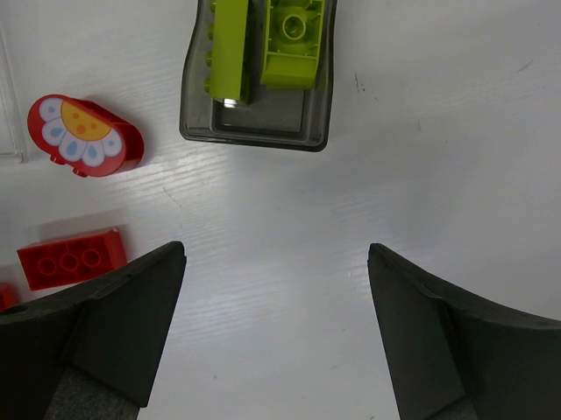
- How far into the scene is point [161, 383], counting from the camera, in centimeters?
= 28.5
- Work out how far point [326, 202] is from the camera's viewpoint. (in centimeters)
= 26.0
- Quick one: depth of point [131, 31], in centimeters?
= 23.2
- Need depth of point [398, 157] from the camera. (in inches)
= 10.1
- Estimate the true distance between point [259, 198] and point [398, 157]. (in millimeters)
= 107
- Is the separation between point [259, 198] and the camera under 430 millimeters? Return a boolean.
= true
